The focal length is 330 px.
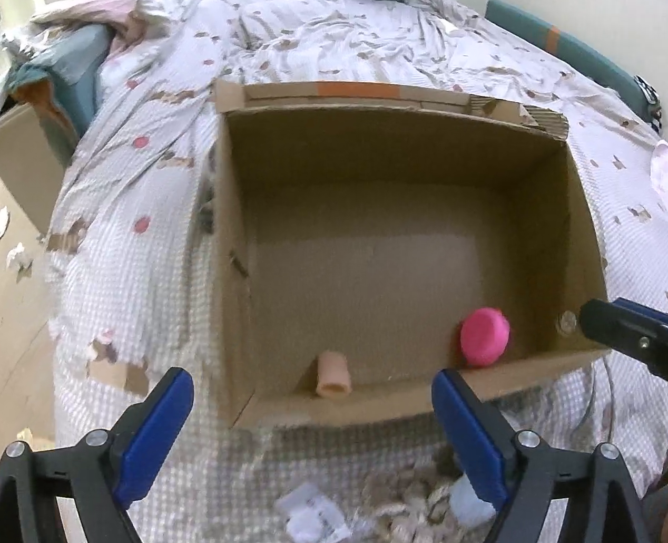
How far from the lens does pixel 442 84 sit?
555 mm

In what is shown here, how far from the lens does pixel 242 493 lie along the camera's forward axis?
0.18 metres

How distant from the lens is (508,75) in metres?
0.68

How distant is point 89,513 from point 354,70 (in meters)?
0.71

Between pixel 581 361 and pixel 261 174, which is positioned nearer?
pixel 581 361

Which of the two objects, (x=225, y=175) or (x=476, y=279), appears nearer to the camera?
(x=225, y=175)

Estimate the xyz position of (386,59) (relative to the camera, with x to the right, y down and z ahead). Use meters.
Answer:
(0.129, -0.489, 0.629)

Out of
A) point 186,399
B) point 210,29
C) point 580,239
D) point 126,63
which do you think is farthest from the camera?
point 210,29

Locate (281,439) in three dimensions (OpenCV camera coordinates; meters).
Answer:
(-0.035, 0.118, 0.204)

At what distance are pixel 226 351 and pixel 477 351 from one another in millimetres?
196

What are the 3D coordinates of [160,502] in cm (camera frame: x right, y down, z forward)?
(-12.5, 17.1, 17.0)

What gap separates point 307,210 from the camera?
28.0 centimetres

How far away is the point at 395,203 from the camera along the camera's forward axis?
29.2 cm

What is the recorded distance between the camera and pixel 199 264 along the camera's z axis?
0.945 ft

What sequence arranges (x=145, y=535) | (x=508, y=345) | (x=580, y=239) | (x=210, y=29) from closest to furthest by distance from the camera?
(x=145, y=535), (x=580, y=239), (x=508, y=345), (x=210, y=29)

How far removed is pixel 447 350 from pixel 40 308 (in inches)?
42.91

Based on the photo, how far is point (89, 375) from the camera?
0.697 ft

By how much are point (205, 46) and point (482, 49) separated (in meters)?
0.89

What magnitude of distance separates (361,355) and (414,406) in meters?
0.09

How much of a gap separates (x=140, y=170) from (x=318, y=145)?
0.28 metres

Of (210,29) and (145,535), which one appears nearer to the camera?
(145,535)

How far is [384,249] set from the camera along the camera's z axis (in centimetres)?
28.1

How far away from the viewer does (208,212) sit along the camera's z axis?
0.29 metres
